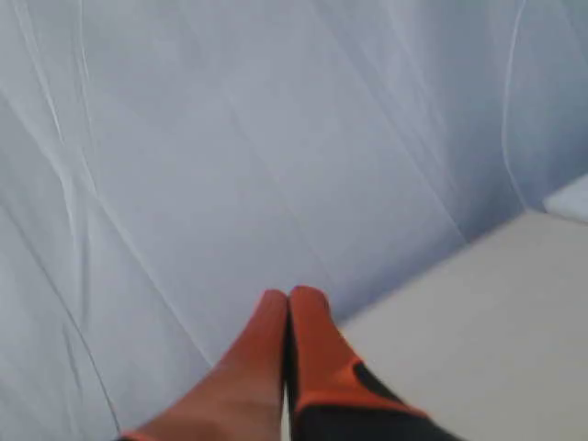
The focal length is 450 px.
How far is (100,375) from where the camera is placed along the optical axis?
69.5 cm

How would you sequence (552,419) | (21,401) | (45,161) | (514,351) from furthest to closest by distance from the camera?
(21,401) → (45,161) → (514,351) → (552,419)

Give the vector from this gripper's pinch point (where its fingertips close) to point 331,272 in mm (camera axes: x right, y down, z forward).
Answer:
(62, 81, 598)

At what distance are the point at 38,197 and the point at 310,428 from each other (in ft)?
2.231

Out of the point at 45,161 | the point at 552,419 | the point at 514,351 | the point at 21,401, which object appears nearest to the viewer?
the point at 552,419

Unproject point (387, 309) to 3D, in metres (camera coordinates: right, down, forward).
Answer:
(0.147, 0.168, 0.707)

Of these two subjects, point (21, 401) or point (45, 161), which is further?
point (21, 401)

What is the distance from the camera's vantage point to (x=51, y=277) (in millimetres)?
661

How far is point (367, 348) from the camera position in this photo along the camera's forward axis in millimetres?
642

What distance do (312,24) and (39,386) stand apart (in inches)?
26.35

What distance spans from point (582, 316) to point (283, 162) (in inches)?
16.32

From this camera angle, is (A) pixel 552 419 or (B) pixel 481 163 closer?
(A) pixel 552 419

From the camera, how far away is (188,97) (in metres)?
0.642

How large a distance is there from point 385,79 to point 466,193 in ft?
0.736

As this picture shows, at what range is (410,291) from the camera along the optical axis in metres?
0.717

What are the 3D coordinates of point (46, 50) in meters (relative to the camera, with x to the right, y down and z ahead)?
(-0.323, -0.197, 0.601)

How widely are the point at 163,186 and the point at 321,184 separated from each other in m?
0.234

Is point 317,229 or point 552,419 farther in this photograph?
point 317,229

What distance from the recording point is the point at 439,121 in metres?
0.705

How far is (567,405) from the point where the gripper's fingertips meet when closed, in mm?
374

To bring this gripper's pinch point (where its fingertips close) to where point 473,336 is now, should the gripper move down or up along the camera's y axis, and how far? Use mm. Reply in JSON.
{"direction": "down", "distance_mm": 126}

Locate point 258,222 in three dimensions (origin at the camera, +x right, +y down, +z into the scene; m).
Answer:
(-0.052, 0.033, 0.689)

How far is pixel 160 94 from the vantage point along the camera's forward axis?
636 mm

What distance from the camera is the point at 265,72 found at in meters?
0.650

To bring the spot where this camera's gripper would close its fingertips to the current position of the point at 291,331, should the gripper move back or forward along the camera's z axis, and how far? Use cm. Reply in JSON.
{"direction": "back", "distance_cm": 2.6}

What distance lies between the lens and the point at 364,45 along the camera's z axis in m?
0.664

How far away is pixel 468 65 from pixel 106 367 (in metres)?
0.716
